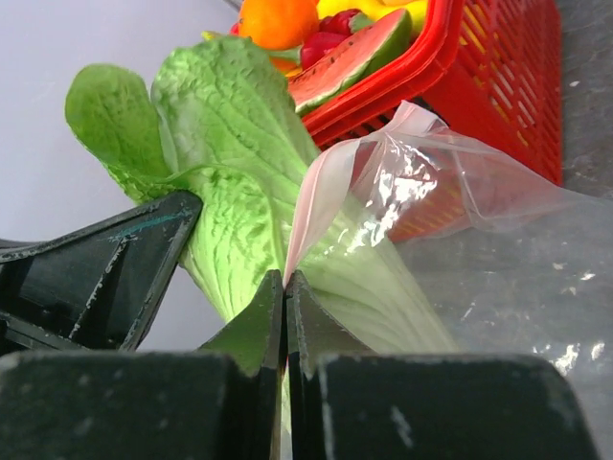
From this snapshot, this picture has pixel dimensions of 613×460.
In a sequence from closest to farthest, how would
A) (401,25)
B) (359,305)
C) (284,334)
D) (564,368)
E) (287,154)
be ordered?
(284,334)
(359,305)
(287,154)
(401,25)
(564,368)

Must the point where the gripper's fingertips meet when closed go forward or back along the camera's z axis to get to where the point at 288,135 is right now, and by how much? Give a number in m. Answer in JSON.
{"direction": "forward", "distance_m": 0.033}

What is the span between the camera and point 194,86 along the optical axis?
0.18 metres

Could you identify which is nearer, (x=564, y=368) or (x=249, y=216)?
(x=249, y=216)

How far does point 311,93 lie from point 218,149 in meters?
0.15

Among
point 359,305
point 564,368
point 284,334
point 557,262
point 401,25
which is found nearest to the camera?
point 284,334

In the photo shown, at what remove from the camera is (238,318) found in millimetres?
98

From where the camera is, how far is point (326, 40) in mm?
336

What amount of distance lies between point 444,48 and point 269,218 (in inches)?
6.18

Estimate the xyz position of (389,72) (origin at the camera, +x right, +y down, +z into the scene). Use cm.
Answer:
(4.9, -9.3, 24.5)

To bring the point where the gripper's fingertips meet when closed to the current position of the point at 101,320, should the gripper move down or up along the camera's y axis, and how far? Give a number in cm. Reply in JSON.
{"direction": "down", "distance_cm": 2.3}

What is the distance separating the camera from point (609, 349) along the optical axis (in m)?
0.31

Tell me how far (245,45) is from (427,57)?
0.343ft

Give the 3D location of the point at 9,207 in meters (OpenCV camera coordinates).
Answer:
(-0.456, -0.034, 0.612)

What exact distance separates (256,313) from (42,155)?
0.68 meters

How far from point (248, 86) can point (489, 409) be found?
17.9 centimetres

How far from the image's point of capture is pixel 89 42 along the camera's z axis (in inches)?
25.97

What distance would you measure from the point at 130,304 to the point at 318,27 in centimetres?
29.1

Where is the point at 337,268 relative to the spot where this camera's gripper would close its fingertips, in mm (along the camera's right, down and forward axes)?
(19, -3, 7)

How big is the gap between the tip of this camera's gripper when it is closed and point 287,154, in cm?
5.6

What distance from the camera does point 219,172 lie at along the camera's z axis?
17.7 cm

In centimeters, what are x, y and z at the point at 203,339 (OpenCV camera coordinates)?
(-19.9, 21.1, 78.8)

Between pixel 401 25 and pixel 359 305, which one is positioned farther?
pixel 401 25

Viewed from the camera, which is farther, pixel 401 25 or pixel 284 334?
pixel 401 25

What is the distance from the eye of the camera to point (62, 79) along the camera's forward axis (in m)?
0.64

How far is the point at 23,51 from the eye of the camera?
612mm

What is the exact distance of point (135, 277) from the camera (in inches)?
7.10
